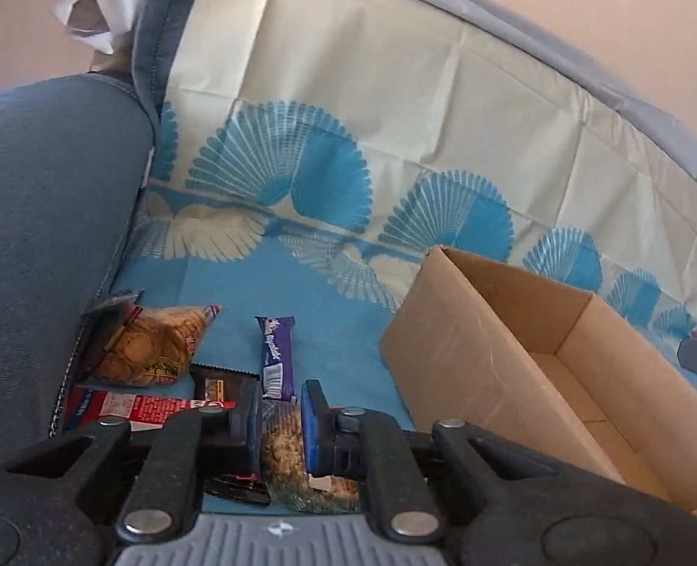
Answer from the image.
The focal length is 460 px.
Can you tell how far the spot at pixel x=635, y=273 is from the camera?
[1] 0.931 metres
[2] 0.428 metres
1
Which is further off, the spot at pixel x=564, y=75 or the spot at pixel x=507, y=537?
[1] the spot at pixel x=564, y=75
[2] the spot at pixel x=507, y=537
1
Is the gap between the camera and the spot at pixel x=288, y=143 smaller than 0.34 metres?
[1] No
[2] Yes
1
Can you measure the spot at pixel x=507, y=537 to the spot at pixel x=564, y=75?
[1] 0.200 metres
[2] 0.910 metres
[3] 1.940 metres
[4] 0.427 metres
2
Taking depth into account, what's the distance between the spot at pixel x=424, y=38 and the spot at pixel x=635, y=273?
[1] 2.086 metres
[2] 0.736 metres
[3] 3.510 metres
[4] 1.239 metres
2
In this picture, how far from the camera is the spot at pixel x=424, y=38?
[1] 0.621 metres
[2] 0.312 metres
1
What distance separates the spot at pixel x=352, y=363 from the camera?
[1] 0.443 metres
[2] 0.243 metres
1
